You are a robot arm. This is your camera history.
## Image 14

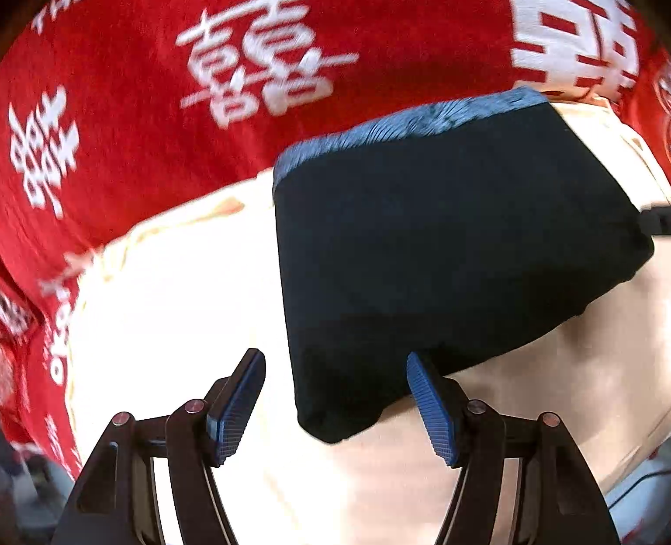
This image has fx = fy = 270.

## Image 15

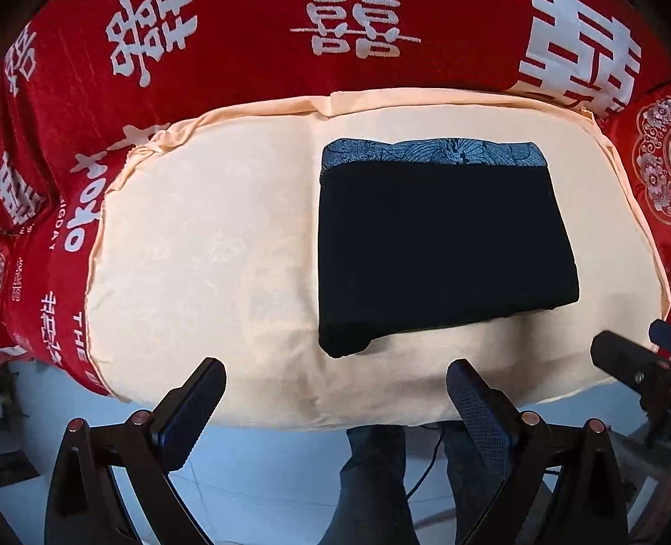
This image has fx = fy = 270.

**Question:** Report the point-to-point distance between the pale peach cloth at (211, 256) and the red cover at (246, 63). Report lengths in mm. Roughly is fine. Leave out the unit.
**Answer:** 316

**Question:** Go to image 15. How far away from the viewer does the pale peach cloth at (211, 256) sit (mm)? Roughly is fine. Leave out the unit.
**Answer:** 330

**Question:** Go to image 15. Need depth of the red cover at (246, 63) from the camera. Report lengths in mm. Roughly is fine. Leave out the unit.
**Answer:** 318

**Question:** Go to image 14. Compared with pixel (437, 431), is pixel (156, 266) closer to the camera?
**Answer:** No.

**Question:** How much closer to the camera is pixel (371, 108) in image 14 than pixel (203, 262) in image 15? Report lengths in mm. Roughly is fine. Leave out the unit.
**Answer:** 51

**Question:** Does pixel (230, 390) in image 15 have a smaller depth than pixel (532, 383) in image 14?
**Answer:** No.

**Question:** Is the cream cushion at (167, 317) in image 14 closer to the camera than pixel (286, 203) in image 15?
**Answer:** Yes.

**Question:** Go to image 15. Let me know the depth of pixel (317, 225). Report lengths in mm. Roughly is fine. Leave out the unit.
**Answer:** 322

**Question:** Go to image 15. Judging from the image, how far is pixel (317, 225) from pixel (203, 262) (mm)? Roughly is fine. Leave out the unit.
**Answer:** 160

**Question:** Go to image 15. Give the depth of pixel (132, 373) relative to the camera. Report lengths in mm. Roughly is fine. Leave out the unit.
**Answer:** 332

